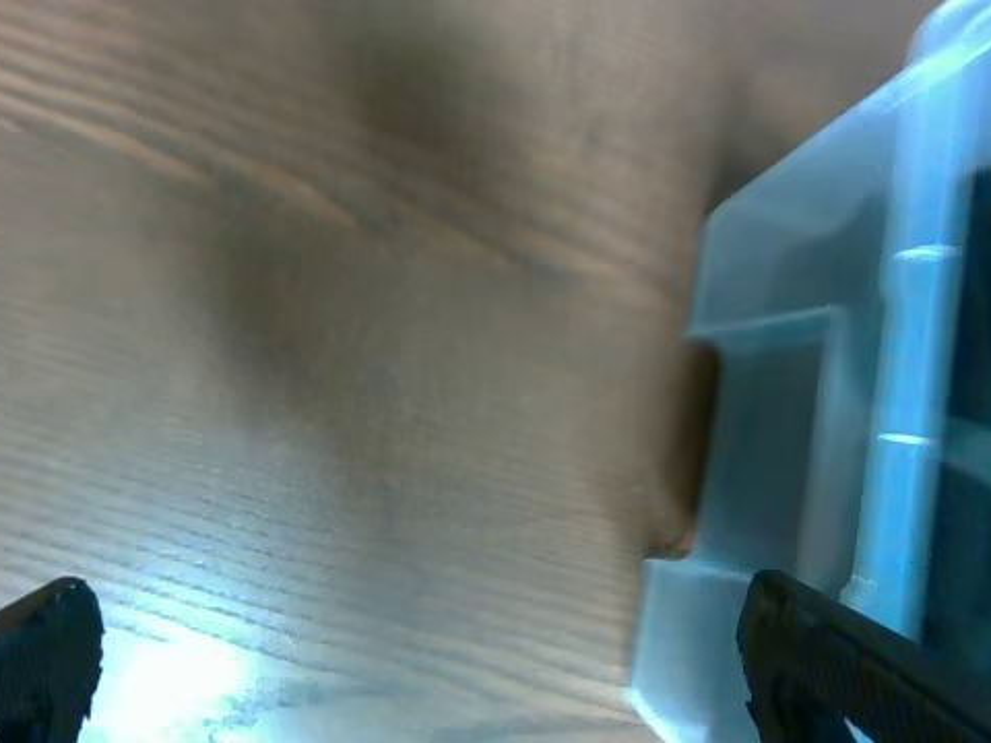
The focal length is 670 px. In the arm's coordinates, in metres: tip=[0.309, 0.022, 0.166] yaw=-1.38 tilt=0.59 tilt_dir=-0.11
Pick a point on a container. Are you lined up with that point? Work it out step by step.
Container: at (839, 506)
Spot straight below the gripper: (313, 501)
Offset right in the image ≈ 0.134 m
Offset up in the image ≈ 0.008 m
Image right, in the arm's axes = (cos(yaw), sin(yaw)) = (cos(-1.38), sin(-1.38)) = (0.190, -0.982)
Image up, in the arm's axes = (-sin(yaw), cos(yaw)) = (0.982, 0.190)
Move = offset right × image right + offset up × image up = 0.134 × (0.190, -0.982) + 0.008 × (0.982, 0.190) = (0.033, -0.130) m
Target = tip + move = (0.309, 0.022) + (0.033, -0.130) = (0.342, -0.108) m
Distance to move = √(0.033² + (-0.130)²) = 0.134 m
Lined up (within 0.02 m)? 0.134 ≥ 0.02, so no
